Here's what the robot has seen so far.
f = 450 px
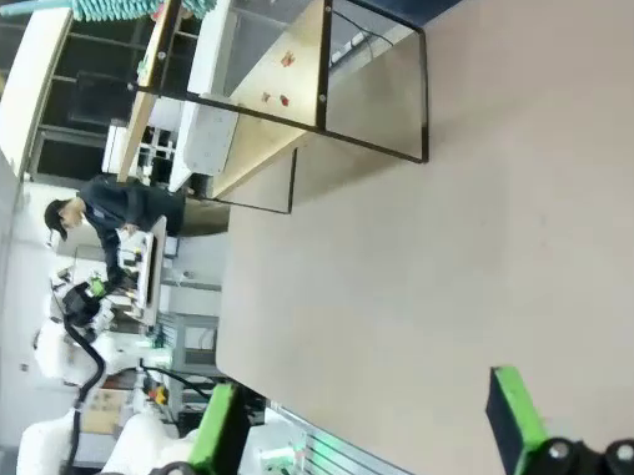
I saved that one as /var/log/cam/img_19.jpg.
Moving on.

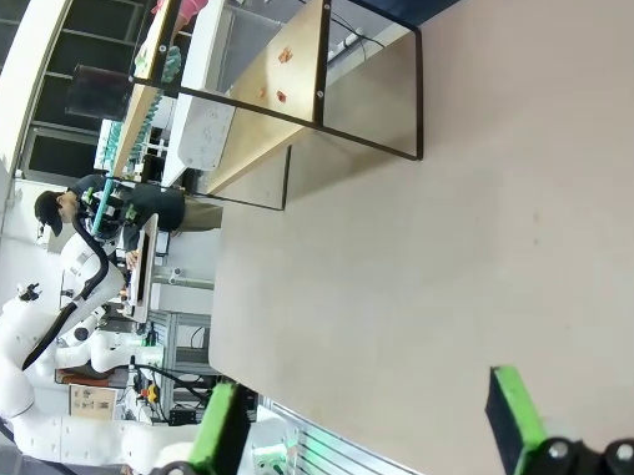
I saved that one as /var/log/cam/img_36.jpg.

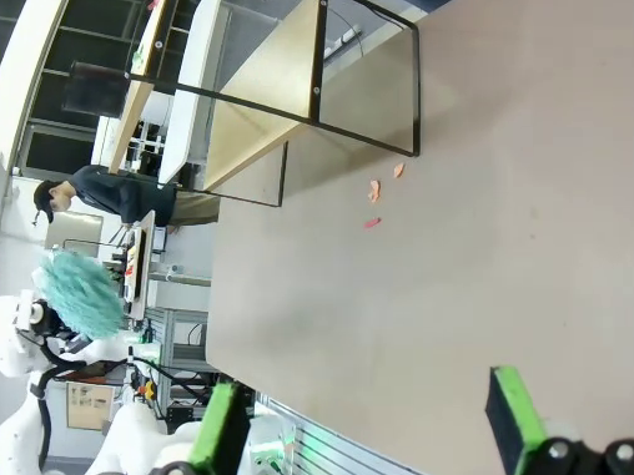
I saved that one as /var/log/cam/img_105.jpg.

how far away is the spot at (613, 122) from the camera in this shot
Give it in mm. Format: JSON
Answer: {"result_mm": 331}
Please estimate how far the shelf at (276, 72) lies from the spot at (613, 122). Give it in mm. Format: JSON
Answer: {"result_mm": 430}
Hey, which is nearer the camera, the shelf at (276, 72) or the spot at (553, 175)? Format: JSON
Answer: {"result": "spot at (553, 175)"}
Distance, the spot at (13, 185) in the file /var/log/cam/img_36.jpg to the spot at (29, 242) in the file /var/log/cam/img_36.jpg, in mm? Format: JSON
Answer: {"result_mm": 716}
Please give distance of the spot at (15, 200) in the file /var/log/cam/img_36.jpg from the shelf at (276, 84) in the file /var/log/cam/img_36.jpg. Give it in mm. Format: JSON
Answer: {"result_mm": 5207}
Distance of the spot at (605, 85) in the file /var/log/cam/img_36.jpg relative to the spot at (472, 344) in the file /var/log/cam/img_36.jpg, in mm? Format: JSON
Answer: {"result_mm": 295}
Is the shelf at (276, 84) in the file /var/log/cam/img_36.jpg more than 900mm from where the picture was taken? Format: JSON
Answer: {"result": false}
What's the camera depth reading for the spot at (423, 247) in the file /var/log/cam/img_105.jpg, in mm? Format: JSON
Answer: {"result_mm": 530}
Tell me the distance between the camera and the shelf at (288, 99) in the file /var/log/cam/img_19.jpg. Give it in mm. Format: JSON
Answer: {"result_mm": 554}
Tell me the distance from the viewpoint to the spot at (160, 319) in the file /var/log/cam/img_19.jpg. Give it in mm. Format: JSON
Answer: {"result_mm": 2556}
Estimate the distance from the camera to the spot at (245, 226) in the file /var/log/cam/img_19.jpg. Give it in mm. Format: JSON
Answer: {"result_mm": 1133}
